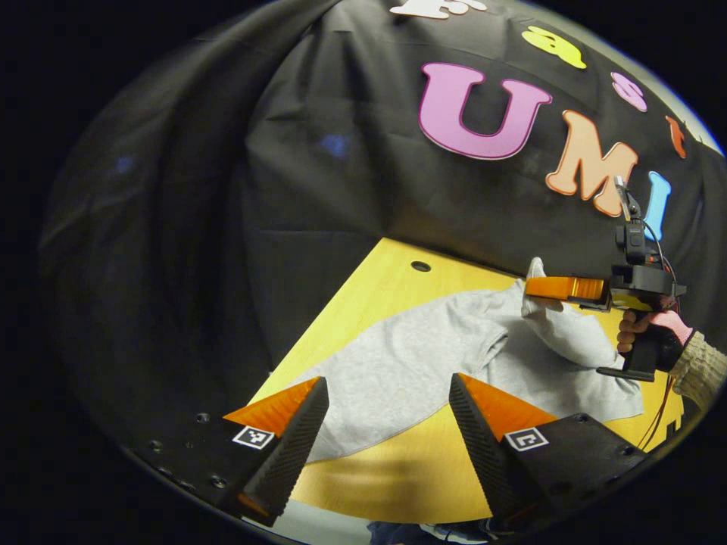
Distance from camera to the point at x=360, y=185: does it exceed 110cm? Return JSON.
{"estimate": false}
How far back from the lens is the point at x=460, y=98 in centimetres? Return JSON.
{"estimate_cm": 41.1}
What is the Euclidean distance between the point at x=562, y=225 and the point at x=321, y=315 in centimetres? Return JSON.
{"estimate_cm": 67.2}
